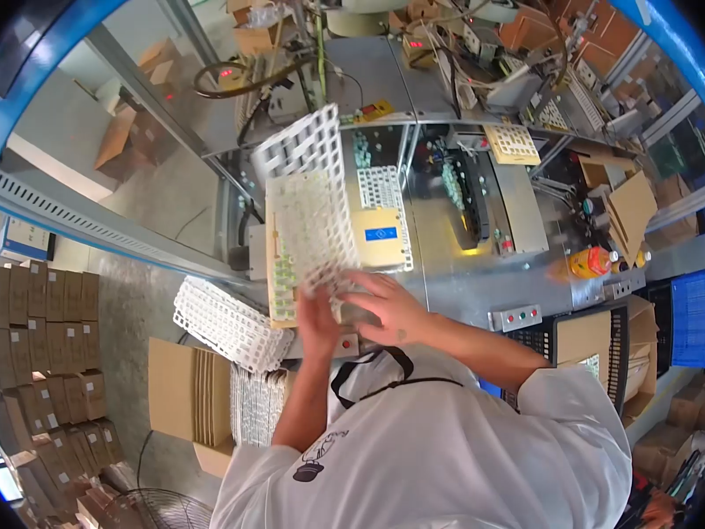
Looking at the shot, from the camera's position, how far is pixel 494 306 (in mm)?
728

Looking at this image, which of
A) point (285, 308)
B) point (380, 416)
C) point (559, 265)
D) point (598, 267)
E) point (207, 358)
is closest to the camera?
point (380, 416)

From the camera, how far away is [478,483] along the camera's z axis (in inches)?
6.13

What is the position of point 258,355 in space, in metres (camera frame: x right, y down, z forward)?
(-0.237, 0.230, 0.629)

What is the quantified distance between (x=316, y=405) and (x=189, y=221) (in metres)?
1.47

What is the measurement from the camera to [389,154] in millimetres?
832

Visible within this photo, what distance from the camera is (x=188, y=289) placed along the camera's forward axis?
68.8 cm

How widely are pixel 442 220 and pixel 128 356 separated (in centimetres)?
210.2

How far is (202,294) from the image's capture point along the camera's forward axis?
67.2cm

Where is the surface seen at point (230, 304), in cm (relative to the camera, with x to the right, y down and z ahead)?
(-32.5, 10.7, 66.5)

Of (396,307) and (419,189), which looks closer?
(396,307)

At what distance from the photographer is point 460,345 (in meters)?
0.36

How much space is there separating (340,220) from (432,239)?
45.3cm

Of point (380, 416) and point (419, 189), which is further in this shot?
point (419, 189)

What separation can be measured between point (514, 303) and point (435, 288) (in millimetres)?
269

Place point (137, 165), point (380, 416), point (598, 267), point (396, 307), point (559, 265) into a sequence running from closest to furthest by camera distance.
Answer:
point (380, 416), point (396, 307), point (598, 267), point (559, 265), point (137, 165)

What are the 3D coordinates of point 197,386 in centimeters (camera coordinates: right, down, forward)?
(-57.9, 45.1, 81.5)

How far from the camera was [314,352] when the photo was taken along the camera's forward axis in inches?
15.42

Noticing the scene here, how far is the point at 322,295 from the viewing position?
39.5 cm

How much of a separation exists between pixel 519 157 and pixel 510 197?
141 millimetres

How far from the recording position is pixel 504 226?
0.72 metres

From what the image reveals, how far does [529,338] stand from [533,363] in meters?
0.61
